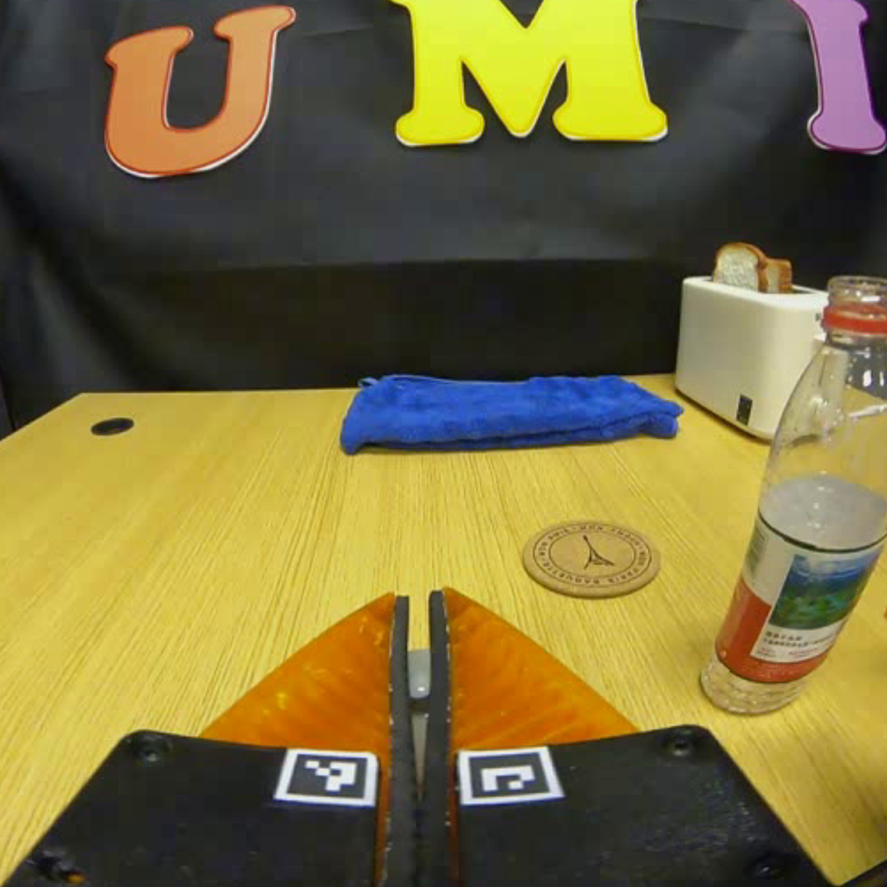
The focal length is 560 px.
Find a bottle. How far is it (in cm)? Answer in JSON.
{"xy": [811, 516], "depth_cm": 16.1}
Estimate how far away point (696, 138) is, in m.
0.604
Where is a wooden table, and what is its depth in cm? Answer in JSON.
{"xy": [94, 553], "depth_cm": 34.4}
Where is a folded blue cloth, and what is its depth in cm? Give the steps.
Position in the image: (510, 411)
Endpoints: (345, 415), (679, 406)
Apparent size = sqrt((679 - 345)^2 + (415 - 406)^2) = 334 px
Physical size ≈ 34.7 cm
Distance from the camera = focal length * physical size / apparent size = 560 * 34.7 / 334 = 58.2 cm
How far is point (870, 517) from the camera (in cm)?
14.8
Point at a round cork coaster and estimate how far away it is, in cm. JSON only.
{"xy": [592, 558], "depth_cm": 34.2}
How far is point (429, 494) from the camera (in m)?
0.451
